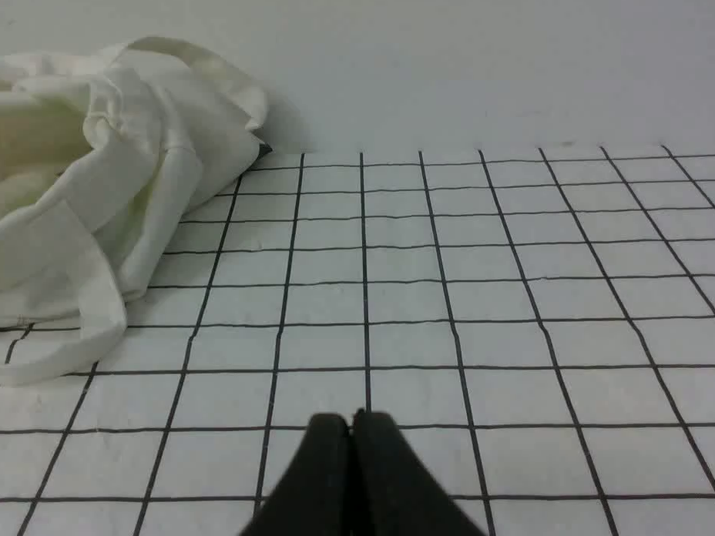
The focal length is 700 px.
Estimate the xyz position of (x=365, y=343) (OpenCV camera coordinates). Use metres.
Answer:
(0.004, 0.042, 0.389)

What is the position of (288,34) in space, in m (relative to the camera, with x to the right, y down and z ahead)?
(-0.053, -0.178, 0.534)

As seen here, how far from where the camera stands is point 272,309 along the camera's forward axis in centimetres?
40.6

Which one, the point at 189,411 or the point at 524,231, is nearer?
the point at 189,411

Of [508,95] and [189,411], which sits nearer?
[189,411]

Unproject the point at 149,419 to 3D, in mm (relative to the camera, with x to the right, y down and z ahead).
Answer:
(-102, 74, 337)

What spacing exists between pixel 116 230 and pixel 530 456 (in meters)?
0.258

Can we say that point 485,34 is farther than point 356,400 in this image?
Yes

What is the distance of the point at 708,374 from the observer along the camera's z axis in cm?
37.7

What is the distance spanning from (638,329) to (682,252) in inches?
3.80

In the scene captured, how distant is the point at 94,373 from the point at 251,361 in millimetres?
83

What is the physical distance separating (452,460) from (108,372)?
29.8 cm

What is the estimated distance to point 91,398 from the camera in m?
0.346

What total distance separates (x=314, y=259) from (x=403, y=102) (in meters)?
0.190

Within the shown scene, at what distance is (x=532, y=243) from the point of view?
1.563 ft

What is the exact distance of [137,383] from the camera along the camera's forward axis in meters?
0.355

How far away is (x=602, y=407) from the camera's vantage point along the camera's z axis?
355mm

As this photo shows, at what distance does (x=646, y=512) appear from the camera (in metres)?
0.305

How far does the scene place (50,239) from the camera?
369 mm

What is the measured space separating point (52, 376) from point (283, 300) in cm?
13.5

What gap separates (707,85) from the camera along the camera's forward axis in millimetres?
583
